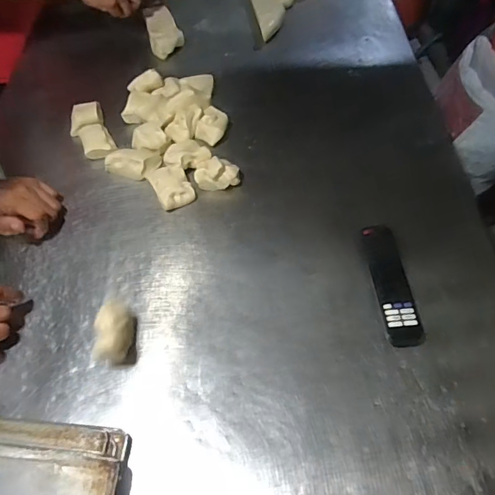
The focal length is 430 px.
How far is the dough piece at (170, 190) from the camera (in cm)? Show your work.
Opposite edges: (161, 167), (182, 206)
True span ≈ 7.4 cm
Span in the image = sqrt((182 - 161)^2 + (206 - 167)^2) = 44 px
Distance from the camera = focal length * true span / span in the image = 430 * 7.4 / 44 = 72.3 cm
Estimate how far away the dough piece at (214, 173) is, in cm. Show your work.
Opposite edges: (193, 174), (240, 174)
True span ≈ 7.7 cm
Span in the image = 240 - 193 = 47 px
Distance from the camera = focal length * true span / span in the image = 430 * 7.7 / 47 = 70.4 cm
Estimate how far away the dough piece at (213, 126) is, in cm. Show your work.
Opposite edges: (219, 110), (203, 141)
True span ≈ 6.5 cm
Span in the image = sqrt((219 - 203)^2 + (141 - 110)^2) = 35 px
Distance from the camera = focal length * true span / span in the image = 430 * 6.5 / 35 = 79.9 cm
